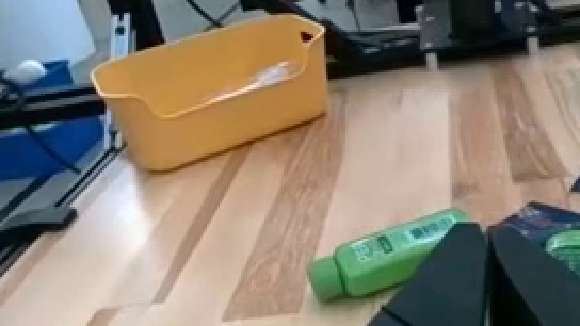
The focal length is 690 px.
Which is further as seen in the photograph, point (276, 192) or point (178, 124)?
point (178, 124)

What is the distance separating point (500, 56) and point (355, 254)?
0.407m

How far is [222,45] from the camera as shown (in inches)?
28.57

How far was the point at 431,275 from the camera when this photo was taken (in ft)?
0.271

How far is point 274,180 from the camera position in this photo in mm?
570

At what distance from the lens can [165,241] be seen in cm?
52.3

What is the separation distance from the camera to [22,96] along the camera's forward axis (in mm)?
921

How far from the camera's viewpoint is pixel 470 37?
28.47 inches

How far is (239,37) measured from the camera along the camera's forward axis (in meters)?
0.726

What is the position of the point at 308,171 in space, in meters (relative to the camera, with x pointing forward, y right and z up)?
(0.571, 0.017, -0.007)

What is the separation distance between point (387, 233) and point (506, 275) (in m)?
0.322

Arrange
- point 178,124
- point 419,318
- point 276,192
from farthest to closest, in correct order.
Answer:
point 178,124, point 276,192, point 419,318

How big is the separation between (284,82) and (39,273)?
0.253 metres

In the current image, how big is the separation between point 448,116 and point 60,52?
342.2cm

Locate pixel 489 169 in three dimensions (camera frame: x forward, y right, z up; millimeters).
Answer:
(496, 148, -5)

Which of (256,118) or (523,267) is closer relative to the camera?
(523,267)

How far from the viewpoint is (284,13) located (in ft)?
2.470

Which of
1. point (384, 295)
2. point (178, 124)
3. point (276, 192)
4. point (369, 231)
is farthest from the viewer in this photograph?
point (178, 124)

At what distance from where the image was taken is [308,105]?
25.98 inches

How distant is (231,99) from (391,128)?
0.143 m

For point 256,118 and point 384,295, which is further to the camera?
point 256,118

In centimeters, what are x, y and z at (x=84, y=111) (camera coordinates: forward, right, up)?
(87.7, -23.8, 6.2)

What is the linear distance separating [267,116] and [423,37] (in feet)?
0.717
